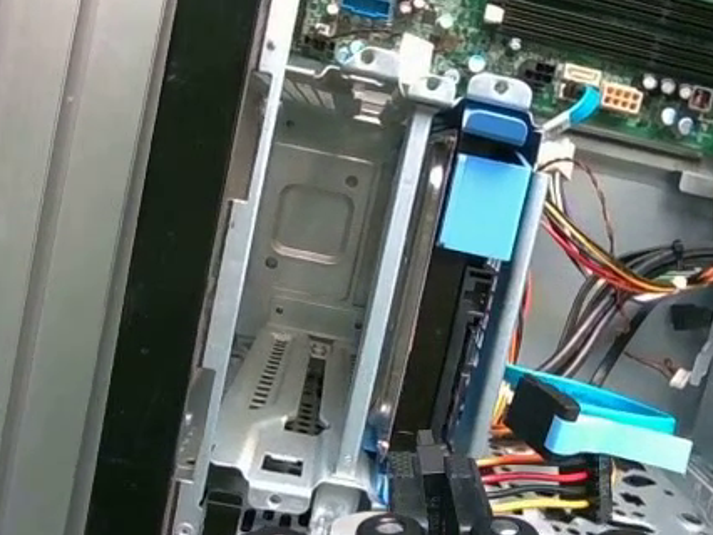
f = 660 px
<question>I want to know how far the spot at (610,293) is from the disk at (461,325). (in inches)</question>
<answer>about 5.1 inches</answer>
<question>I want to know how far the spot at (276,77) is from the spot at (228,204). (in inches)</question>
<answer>about 1.4 inches</answer>
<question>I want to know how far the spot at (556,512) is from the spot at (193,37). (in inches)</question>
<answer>about 6.1 inches</answer>
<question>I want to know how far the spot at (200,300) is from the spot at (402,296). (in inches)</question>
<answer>about 2.3 inches</answer>
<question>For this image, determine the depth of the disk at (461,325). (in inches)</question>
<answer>about 7.6 inches</answer>
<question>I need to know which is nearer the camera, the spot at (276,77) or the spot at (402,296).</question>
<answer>the spot at (276,77)</answer>
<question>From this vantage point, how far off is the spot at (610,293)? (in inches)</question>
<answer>about 11.6 inches</answer>
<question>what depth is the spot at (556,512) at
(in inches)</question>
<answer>about 7.1 inches</answer>
